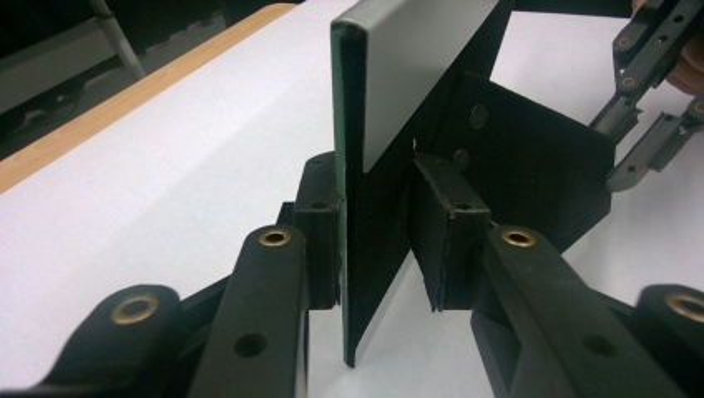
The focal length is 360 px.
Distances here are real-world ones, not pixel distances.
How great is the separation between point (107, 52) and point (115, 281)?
1827 mm

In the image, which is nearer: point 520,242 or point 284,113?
point 520,242

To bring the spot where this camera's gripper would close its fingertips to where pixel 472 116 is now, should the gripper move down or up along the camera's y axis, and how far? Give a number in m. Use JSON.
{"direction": "up", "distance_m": 0.036}

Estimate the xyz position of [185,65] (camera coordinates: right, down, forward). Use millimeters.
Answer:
(-209, -168, 449)

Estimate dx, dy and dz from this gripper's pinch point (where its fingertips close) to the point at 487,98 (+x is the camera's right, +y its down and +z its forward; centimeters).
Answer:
(4.4, -4.2, 3.3)

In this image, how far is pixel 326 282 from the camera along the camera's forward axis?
0.087 m

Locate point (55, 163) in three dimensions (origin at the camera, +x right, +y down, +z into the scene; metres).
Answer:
(-0.252, -0.031, 0.303)

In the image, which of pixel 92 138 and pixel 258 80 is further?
pixel 258 80

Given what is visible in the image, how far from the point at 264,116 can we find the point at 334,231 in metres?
0.266

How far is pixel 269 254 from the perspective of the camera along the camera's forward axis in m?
0.072

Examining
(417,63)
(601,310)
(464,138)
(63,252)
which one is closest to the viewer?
(601,310)

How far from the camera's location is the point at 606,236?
204mm

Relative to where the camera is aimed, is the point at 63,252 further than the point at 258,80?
No

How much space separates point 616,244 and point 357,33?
0.207 metres

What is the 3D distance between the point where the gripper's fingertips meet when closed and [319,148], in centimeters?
18.3

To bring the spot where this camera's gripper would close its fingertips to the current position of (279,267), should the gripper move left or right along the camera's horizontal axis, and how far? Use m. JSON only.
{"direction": "left", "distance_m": 0.023}

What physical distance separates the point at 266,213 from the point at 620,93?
0.210 meters

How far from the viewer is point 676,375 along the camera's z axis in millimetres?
54

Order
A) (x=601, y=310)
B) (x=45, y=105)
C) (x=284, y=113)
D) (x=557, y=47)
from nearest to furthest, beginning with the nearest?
(x=601, y=310) → (x=284, y=113) → (x=557, y=47) → (x=45, y=105)

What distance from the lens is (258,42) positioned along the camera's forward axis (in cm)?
44.7

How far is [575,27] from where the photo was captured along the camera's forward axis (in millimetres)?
397

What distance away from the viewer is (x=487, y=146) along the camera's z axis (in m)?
0.157

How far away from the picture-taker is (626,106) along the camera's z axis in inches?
6.86

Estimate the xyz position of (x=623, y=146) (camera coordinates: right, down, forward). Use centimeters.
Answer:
(19.3, -3.8, 25.5)

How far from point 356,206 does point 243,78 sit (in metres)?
0.339

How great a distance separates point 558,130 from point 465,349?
0.355ft

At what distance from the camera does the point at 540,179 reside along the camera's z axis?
0.166 m
